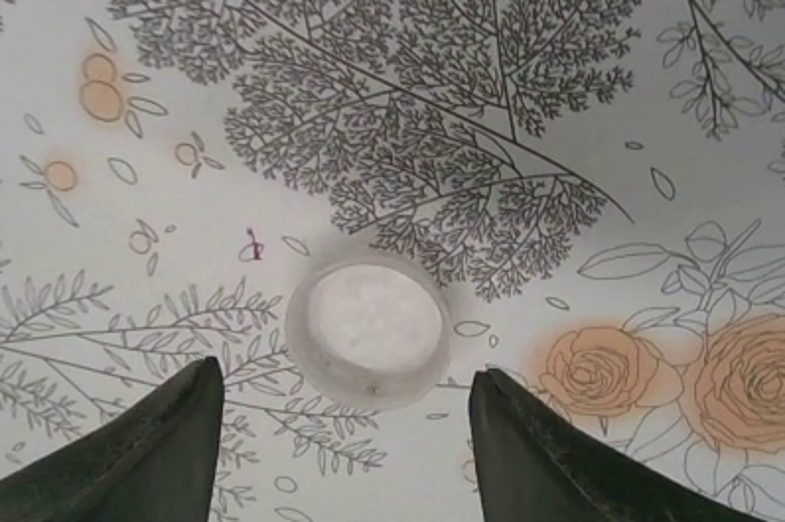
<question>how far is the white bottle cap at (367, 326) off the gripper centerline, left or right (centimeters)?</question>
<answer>Best guess: 0.5 cm right.</answer>
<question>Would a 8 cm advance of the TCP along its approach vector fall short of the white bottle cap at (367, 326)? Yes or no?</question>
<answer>No.</answer>
